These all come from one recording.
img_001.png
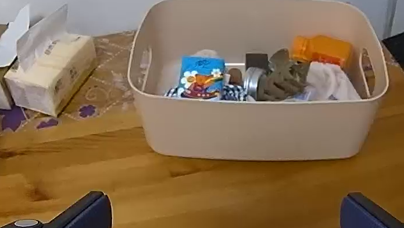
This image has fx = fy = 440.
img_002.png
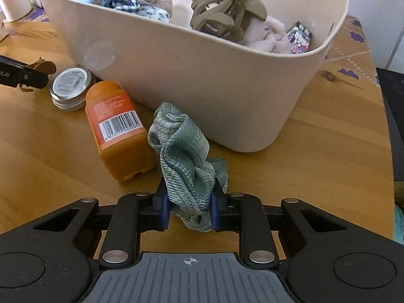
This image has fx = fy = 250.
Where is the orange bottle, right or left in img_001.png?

Right.

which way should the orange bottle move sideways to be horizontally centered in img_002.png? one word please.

Right.

